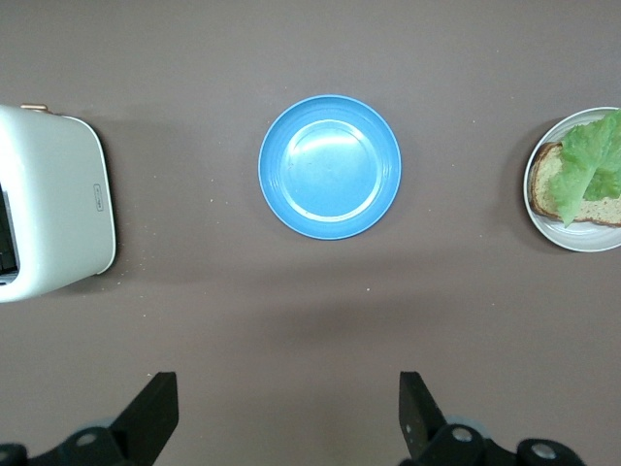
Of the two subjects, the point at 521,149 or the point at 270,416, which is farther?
the point at 270,416

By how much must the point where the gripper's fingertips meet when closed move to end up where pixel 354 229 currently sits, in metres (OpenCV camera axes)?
(0.070, -0.073, 0.382)

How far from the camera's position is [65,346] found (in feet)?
1.99

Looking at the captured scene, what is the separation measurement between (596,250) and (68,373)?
838 millimetres

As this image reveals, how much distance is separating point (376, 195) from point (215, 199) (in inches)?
9.35

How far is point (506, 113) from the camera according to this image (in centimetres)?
53.0

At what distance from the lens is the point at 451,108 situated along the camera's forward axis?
531 mm

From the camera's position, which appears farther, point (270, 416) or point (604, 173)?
point (270, 416)

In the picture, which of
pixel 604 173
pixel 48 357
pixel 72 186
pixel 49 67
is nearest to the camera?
pixel 72 186

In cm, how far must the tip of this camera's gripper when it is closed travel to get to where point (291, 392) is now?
48.2

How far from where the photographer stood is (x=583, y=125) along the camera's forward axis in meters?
0.51

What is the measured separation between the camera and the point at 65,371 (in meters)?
0.61

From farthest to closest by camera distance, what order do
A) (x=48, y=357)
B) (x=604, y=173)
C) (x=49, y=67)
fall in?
(x=48, y=357) → (x=49, y=67) → (x=604, y=173)

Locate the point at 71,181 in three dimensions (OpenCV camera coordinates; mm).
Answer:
(-304, -70, 468)

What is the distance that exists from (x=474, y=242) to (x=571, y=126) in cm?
20.6

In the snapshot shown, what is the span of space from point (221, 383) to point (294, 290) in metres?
0.20

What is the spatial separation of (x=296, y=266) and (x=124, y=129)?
323 millimetres

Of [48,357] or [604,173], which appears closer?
[604,173]

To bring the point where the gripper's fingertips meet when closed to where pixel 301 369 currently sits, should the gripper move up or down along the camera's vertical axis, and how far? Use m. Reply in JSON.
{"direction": "down", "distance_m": 0.149}

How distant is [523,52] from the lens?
1.696 ft

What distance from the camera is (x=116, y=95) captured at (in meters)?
0.54

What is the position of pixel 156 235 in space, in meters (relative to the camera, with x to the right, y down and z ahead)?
(-0.239, -0.003, 0.572)

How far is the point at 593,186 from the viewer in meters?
0.52

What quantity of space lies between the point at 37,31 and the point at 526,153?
0.72m

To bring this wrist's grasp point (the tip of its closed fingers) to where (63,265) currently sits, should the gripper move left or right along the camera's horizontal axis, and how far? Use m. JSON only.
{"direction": "left", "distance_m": 0.293}

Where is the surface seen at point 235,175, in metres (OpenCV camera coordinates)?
(-0.115, -0.091, 0.554)

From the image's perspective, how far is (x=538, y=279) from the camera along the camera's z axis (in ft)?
1.86
